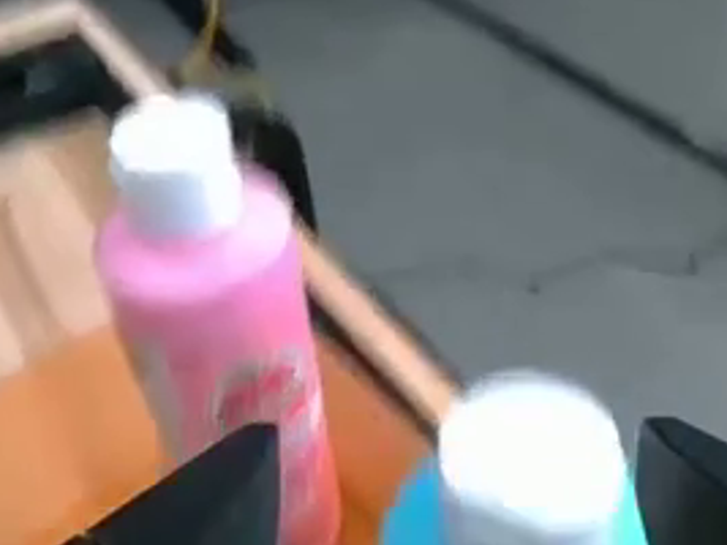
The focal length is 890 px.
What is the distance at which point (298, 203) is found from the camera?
1.570 ft

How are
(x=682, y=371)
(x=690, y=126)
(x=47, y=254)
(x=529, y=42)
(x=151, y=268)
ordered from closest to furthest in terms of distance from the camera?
(x=151, y=268), (x=47, y=254), (x=682, y=371), (x=690, y=126), (x=529, y=42)

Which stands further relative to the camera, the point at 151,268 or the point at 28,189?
the point at 28,189

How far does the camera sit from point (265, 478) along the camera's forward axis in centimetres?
9.3

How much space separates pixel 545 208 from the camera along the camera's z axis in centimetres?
179.1

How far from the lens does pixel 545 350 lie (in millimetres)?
1504

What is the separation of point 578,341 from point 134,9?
177.9 cm

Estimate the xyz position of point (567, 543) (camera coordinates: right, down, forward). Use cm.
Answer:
(2.9, 3.9, 12.4)

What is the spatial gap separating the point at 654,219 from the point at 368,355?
1.500m

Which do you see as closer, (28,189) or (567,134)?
(28,189)

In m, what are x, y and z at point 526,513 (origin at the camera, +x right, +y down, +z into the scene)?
(0.023, 0.034, 0.122)

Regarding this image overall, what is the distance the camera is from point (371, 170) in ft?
6.373

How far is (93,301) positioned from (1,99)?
0.191 metres

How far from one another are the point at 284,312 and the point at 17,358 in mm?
215

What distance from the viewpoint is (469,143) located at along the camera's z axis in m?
1.993

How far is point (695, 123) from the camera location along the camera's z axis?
1.971m

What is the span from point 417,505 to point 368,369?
0.210 m

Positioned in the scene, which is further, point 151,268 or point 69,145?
point 69,145

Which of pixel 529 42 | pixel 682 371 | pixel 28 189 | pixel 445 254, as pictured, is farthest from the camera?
pixel 529 42

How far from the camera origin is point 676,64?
2.170m

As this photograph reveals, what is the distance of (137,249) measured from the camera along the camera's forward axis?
210 millimetres

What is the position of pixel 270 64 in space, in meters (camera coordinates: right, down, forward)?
(-0.241, -0.546, 2.347)

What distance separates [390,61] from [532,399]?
2.244m
